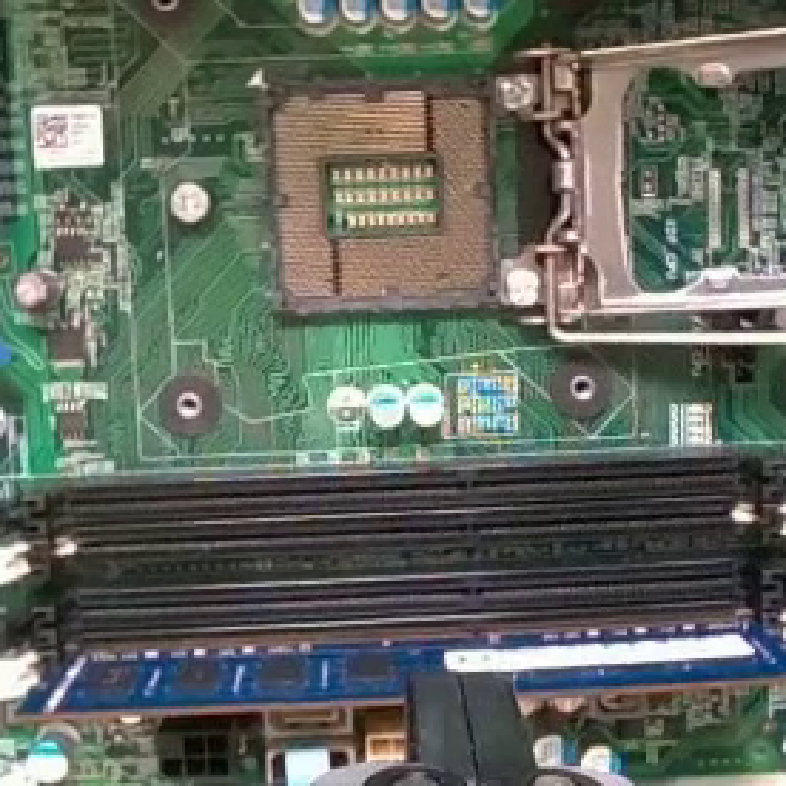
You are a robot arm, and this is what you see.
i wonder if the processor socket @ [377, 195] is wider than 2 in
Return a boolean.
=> false
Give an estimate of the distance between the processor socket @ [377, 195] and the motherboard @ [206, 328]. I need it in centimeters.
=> 4.1 cm
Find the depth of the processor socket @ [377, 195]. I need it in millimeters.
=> 210 mm
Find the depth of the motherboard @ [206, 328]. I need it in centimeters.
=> 21.3 cm
